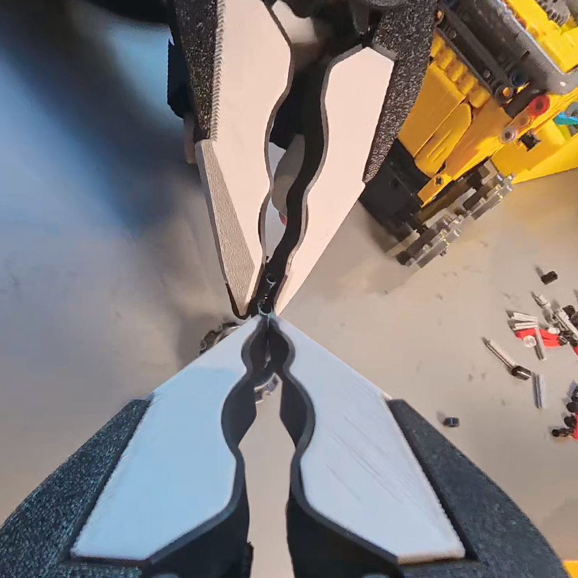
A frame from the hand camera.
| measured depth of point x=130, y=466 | 7.2 centimeters |
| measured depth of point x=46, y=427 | 14.4 centimeters |
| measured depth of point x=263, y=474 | 16.8 centimeters |
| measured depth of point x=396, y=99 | 16.7 centimeters |
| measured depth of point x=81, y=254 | 18.5 centimeters |
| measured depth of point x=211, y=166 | 14.6 centimeters |
